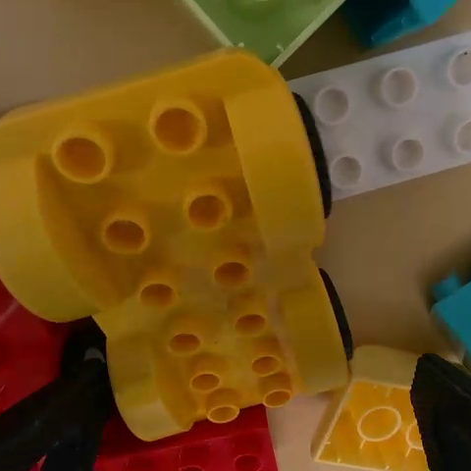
To bring the small yellow-orange brick at [370, 423] to the green brick at [262, 19], is the motion to the right or to the left in the image? -> Left
Horizontal direction for moving the green brick at [262, 19] to the white brick at [404, 112]? (left/right) -> Right
Would getting the small yellow-orange brick at [370, 423] to the green brick at [262, 19] involve moving it closer to the camera or farther from the camera? -> Closer
Vertical direction only, in the image: which way is the green brick at [262, 19] from the white brick at [404, 112], up or down? -> Up
